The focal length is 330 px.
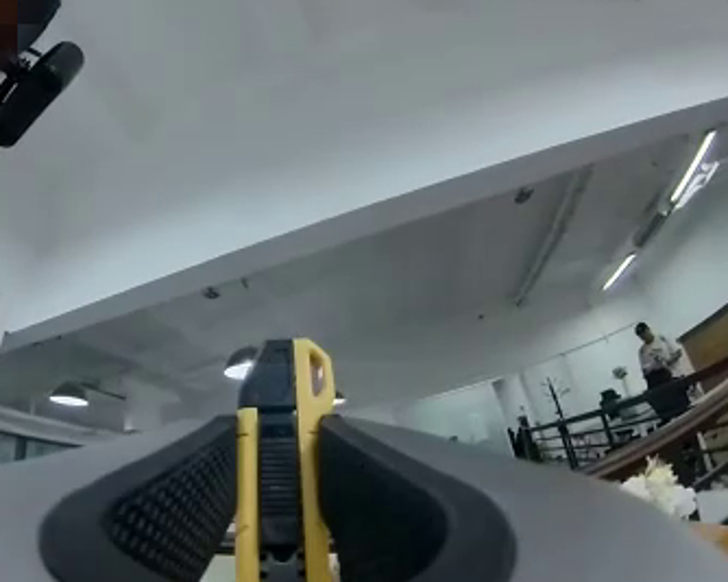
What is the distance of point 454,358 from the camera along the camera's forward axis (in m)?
6.601

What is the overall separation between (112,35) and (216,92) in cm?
87.7

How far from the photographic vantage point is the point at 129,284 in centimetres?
141.3

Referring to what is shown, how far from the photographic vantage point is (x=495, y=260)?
5232mm

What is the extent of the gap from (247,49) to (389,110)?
3.944 ft

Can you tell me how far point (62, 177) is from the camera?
2.048m

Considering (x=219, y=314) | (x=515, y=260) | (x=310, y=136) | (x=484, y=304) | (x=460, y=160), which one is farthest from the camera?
(x=484, y=304)

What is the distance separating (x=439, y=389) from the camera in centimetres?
649.8

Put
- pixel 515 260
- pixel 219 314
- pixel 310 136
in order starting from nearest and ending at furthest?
pixel 310 136 → pixel 219 314 → pixel 515 260

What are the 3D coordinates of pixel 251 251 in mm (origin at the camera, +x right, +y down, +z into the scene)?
(-495, -173, 1401)

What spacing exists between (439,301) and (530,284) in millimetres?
1725

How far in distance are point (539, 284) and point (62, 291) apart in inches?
271.60

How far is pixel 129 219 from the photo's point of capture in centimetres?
169.8

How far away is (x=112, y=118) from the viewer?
6.078 feet

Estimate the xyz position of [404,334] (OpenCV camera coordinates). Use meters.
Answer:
(0.818, 0.875, 6.800)

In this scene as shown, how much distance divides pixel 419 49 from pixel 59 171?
311.6 cm

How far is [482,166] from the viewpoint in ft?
4.391

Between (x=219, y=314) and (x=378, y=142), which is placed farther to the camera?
(x=219, y=314)

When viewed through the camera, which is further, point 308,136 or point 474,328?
point 474,328

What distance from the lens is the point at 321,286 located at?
14.834 feet

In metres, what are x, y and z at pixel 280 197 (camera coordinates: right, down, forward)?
(-0.386, -0.446, 1.482)

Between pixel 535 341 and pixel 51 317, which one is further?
pixel 535 341

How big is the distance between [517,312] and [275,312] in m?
4.747
